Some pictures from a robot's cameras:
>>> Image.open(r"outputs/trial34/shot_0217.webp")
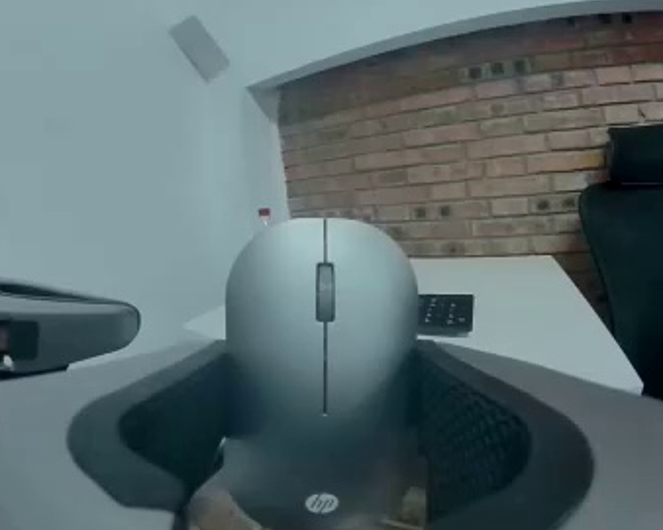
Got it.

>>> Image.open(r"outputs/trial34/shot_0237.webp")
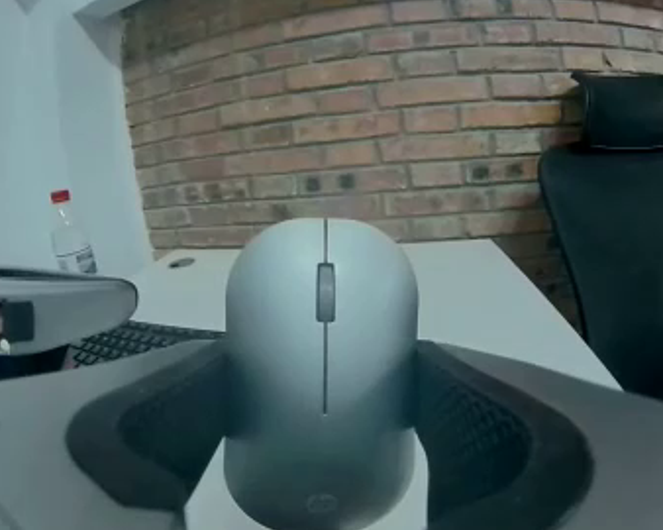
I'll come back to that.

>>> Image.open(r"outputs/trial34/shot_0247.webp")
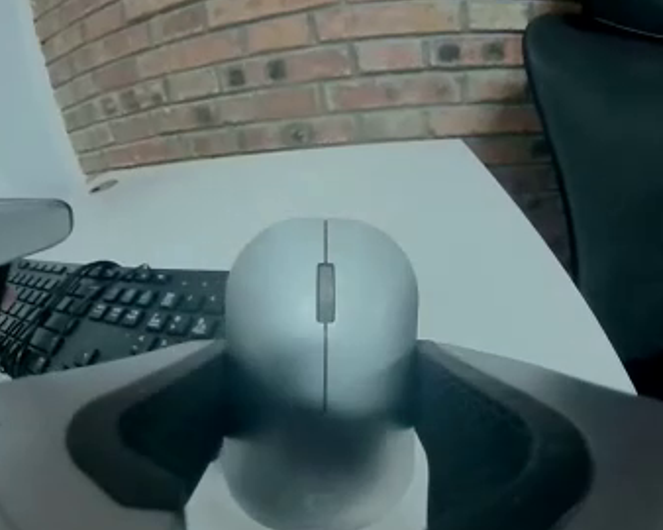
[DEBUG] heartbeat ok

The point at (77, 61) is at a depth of 16.8 inches.
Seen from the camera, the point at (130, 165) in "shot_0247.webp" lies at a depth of 22.9 inches.
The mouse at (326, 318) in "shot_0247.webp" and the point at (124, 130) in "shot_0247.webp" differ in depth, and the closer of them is the mouse at (326, 318) in "shot_0247.webp".
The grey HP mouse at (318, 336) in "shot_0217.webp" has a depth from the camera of 3.3 inches.
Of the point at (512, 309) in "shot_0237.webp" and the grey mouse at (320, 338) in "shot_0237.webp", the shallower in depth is the grey mouse at (320, 338) in "shot_0237.webp".
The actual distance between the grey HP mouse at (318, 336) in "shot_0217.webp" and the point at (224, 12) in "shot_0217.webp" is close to 49.0 inches.
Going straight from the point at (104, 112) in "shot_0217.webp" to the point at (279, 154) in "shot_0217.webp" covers 24.7 inches.
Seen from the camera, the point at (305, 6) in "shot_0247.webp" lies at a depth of 14.0 inches.
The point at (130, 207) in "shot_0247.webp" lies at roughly 16.4 inches from the camera.
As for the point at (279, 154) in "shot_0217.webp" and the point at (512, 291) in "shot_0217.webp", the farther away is the point at (279, 154) in "shot_0217.webp".
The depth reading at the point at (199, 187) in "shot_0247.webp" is 17.2 inches.
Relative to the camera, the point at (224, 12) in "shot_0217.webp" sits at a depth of 31.8 inches.
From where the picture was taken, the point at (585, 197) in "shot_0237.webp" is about 16.3 inches away.
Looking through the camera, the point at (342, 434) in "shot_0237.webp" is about 3.3 inches away.
